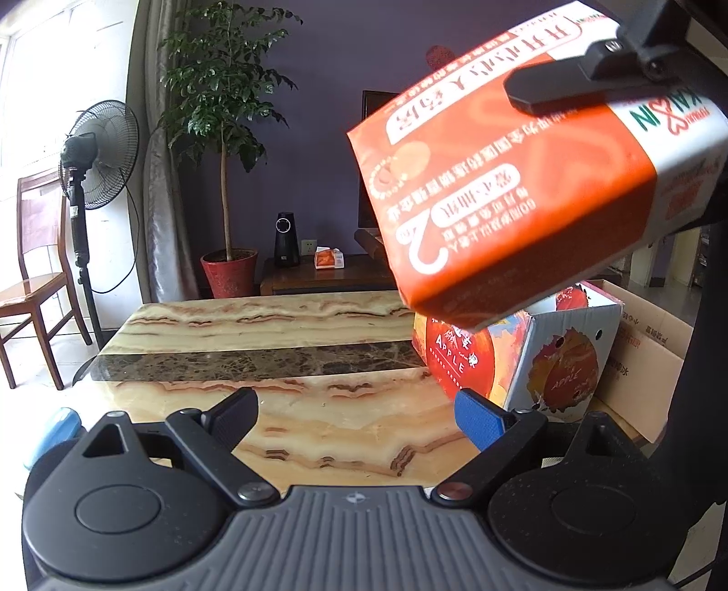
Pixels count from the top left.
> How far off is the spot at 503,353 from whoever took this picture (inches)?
The camera is 14.9 in from the spot at 503,353.
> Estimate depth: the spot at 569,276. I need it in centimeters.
About 10.4 cm from the camera.
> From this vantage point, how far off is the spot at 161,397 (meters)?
It's 0.493 m away.
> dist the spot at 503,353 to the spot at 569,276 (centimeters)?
29.8 cm or so.
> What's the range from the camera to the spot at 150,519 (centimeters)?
It's roughly 4.5 cm from the lens.
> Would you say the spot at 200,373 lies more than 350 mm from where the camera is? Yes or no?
yes
